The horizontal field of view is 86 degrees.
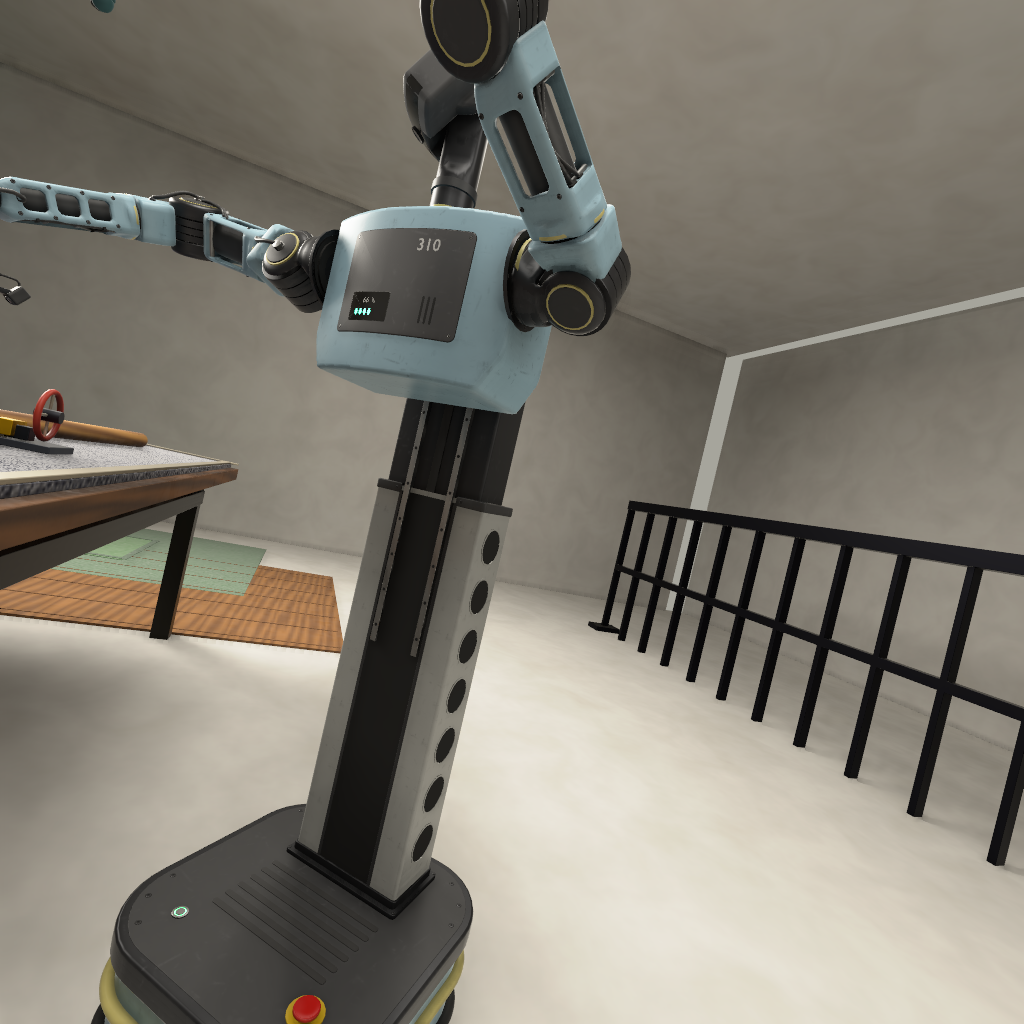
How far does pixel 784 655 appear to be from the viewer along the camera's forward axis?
18.974 feet

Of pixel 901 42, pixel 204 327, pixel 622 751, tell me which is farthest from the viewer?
pixel 204 327

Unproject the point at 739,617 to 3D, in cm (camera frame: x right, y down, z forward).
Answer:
(144.0, 66.8, 345.5)

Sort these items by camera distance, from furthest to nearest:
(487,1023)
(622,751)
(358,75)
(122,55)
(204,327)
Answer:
1. (204,327)
2. (122,55)
3. (358,75)
4. (622,751)
5. (487,1023)

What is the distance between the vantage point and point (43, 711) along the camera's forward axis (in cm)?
161.7

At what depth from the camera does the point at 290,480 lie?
545.8 centimetres

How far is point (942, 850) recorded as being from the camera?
2.09 meters

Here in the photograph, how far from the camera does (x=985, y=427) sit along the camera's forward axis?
4490 mm

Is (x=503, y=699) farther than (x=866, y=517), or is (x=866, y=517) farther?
(x=866, y=517)

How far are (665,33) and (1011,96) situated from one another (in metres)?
1.74

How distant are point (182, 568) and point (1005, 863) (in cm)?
351.2

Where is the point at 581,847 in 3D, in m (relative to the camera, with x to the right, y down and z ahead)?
(0.200, 0.964, 1.568)

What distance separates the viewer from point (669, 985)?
115.4 centimetres

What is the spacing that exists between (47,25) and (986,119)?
601.1 cm

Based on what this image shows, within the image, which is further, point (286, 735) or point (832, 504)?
point (832, 504)

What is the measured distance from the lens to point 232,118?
444.8cm

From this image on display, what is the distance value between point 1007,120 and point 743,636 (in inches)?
194.36

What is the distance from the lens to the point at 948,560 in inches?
94.58

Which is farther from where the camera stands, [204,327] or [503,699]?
[204,327]

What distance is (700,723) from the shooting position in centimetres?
291.9

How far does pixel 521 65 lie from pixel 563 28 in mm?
3276

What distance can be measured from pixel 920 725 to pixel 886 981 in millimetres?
3509

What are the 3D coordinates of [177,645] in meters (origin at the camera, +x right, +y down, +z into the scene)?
(-1.428, 0.570, 2.330)
